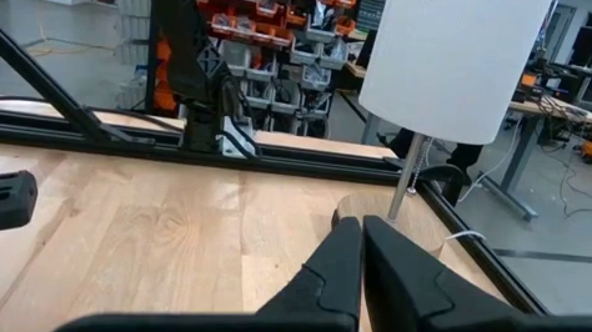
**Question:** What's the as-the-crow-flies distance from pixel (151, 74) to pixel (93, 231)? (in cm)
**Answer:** Straight line: 218.2cm.

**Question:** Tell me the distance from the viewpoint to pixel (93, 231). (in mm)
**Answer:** About 430mm.

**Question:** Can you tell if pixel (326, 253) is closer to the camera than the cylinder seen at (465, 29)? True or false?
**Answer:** true

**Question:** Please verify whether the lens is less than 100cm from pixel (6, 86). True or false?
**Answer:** false

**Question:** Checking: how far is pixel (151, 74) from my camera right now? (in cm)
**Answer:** I'd estimate 242.7cm.

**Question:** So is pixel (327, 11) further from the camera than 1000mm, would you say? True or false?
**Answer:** true

